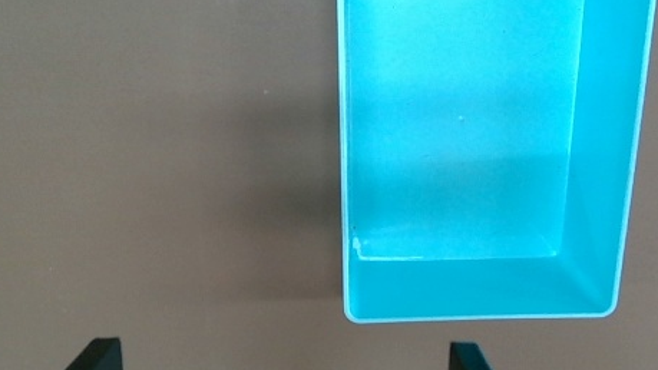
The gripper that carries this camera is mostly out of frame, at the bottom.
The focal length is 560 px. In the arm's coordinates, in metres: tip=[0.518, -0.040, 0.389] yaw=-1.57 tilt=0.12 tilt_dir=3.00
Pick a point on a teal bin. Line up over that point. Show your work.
Teal bin: at (602, 125)
Where the gripper would land: (318, 120)
Error right in the image ≈ 0.252 m
Error up in the image ≈ 0.003 m
Image right, in the arm's axes = (cos(yaw), sin(yaw)) = (cos(-1.57), sin(-1.57)) = (0.001, -1.000)
Image up, in the arm's axes = (-sin(yaw), cos(yaw)) = (1.000, 0.001)
Move = error right * image right + error up * image up = 0.252 * (0.001, -1.000) + 0.003 * (1.000, 0.001) = (0.003, -0.252) m
New position = tip + move = (0.518, -0.040) + (0.003, -0.252) = (0.521, -0.292) m
Distance to move = sqrt(0.003^2 + (-0.252)^2) = 0.252 m
Lined up before moving (within 0.02 m)? 0.252 >= 0.02, so no
